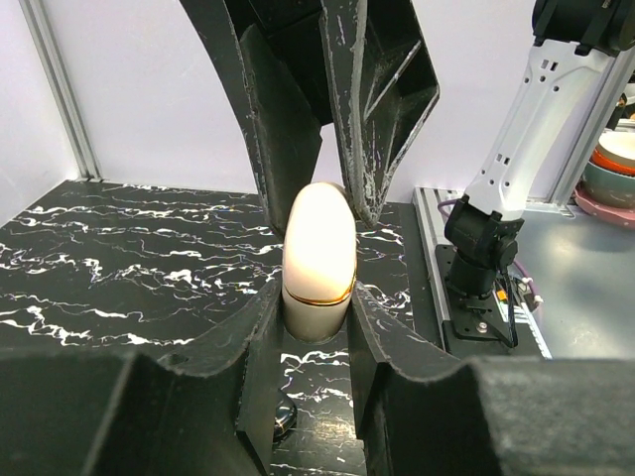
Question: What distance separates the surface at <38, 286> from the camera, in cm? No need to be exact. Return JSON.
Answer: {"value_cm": 56}

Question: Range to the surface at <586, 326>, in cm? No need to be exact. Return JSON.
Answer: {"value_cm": 54}

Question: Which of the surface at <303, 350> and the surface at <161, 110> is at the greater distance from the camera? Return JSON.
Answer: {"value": "surface at <161, 110>"}

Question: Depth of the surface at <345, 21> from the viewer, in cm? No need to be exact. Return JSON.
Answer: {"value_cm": 12}

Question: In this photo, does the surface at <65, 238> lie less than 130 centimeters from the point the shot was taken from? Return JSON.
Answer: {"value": true}

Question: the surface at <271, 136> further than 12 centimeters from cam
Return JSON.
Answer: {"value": true}

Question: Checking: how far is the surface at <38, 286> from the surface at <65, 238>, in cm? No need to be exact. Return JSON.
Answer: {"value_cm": 12}

